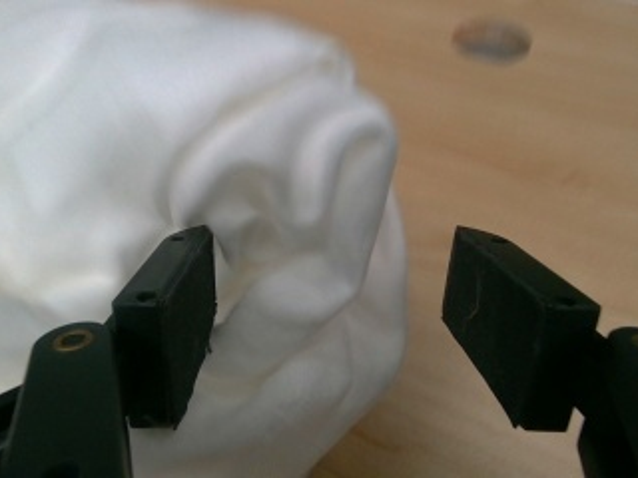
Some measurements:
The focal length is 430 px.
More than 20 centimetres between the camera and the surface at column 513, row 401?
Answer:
no
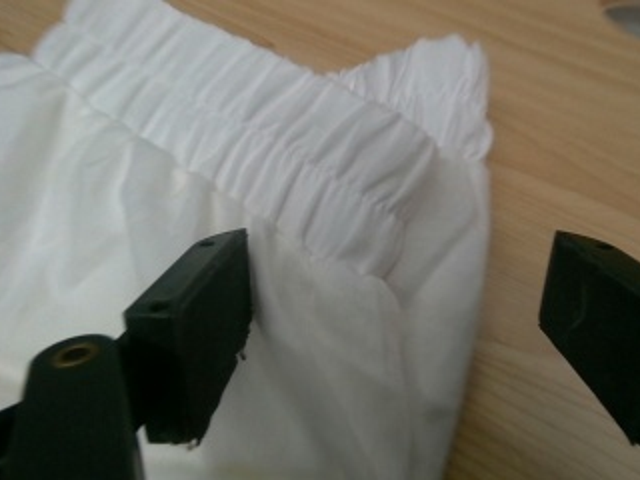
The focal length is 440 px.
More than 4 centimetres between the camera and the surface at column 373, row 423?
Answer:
yes
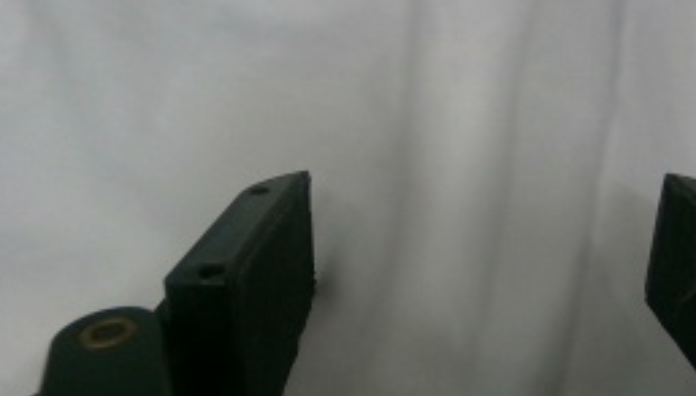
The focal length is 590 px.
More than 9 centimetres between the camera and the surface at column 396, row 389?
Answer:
yes
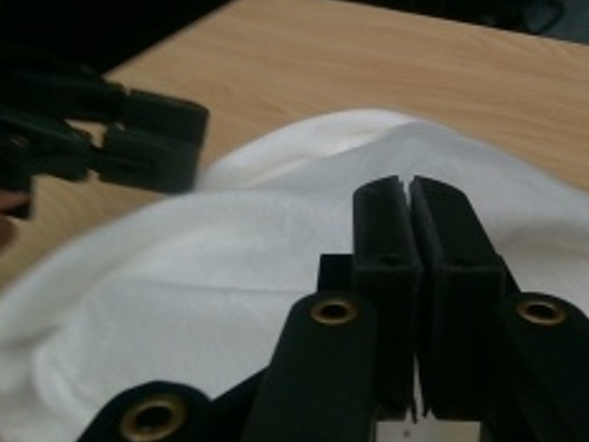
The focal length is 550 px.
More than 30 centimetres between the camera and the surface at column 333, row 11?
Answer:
yes
